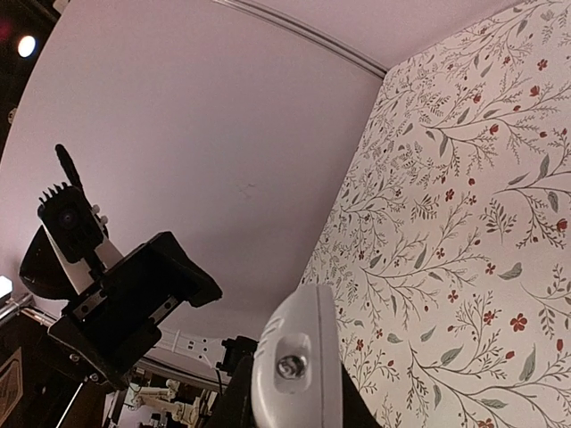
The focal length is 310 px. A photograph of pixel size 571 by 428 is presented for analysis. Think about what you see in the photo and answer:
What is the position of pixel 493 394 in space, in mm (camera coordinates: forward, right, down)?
(190, 180, 158)

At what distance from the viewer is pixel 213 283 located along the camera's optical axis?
0.191m

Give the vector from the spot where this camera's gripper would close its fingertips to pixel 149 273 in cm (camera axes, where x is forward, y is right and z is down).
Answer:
(12.8, -10.9, -0.5)

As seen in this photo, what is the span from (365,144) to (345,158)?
0.323 feet

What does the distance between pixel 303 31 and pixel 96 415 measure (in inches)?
221.18

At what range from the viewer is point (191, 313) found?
2.530 feet

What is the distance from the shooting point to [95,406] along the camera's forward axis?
11.855ft

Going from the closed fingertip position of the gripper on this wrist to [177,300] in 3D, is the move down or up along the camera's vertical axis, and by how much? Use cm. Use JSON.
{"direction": "down", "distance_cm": 2.3}

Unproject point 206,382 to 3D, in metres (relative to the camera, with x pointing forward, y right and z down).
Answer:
(0.789, -0.238, 0.501)

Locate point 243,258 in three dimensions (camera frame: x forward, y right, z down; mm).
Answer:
(777, -113, 116)

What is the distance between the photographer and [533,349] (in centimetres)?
17.5

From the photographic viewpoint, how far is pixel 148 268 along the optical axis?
0.220 m

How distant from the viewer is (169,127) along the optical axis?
27.37 inches

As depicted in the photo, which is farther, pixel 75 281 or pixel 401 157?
pixel 401 157

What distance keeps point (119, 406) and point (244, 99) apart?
1.091 meters

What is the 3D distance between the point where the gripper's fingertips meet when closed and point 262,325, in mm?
770

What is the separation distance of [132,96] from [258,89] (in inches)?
12.72

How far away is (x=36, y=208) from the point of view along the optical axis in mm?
643

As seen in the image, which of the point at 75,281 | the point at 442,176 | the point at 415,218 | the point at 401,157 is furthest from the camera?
the point at 401,157

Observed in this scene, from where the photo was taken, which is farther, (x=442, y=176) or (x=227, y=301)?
(x=227, y=301)

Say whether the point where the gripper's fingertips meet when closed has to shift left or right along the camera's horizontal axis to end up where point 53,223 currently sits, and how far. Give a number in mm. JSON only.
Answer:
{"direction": "left", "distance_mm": 158}

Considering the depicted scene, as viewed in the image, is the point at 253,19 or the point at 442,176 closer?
the point at 442,176

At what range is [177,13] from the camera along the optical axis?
649 mm

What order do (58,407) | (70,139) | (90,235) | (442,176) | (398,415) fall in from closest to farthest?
(90,235), (398,415), (442,176), (70,139), (58,407)

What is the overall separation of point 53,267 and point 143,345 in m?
0.118

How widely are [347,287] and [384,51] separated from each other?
58.0cm

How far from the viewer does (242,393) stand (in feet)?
0.228
